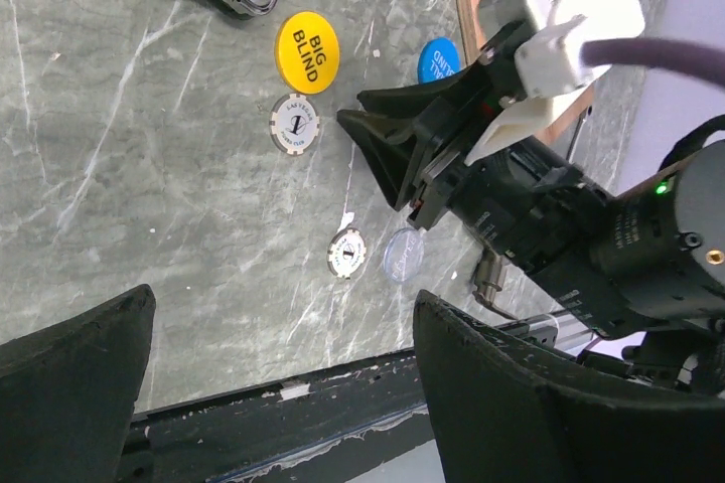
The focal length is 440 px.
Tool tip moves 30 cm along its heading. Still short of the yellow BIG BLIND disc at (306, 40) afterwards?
No.
